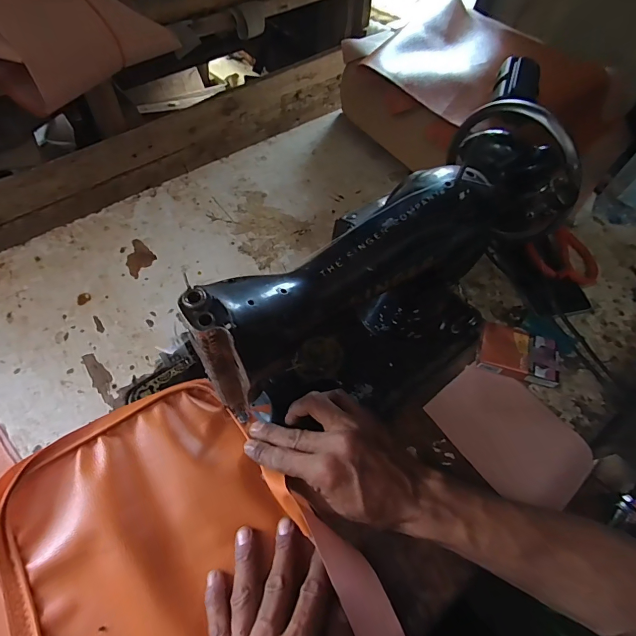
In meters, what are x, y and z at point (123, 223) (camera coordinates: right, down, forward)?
(-0.251, -0.122, 0.504)

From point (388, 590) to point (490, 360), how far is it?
0.245m

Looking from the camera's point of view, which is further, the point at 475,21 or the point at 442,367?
the point at 475,21

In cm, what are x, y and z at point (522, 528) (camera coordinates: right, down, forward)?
(16.1, 16.6, 30.7)

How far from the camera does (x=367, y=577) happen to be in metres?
0.305

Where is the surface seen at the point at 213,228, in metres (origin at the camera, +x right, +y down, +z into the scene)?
(-0.137, -0.117, 0.509)

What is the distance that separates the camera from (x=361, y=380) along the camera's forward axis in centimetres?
42.2

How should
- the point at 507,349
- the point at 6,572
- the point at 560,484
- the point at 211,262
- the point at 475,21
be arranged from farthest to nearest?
the point at 475,21
the point at 211,262
the point at 507,349
the point at 560,484
the point at 6,572

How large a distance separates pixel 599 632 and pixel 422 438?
18.8 centimetres

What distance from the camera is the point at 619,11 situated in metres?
0.560

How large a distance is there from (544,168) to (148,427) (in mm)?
419

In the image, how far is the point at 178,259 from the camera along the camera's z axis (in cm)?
48.0

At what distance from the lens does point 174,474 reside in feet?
1.160

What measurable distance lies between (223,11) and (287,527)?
2.142 ft

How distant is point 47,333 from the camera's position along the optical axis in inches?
16.61

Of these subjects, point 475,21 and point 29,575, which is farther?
point 475,21

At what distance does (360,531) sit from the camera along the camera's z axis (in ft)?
1.131

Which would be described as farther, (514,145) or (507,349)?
(507,349)

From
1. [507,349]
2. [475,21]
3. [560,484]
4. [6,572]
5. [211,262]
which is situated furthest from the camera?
[475,21]

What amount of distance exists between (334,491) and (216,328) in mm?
171

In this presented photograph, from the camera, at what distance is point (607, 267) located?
52.4 centimetres

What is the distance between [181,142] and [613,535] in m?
0.731

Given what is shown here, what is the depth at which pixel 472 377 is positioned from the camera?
0.429 meters
